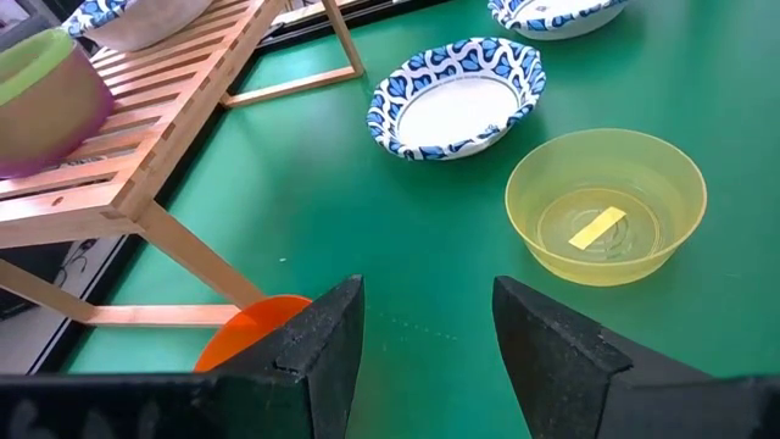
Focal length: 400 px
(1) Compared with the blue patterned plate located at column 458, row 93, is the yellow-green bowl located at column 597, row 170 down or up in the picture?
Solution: down
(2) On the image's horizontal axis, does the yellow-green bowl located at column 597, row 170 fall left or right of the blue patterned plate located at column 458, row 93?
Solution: right
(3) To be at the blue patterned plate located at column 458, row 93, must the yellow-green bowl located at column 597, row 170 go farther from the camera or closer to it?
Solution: farther
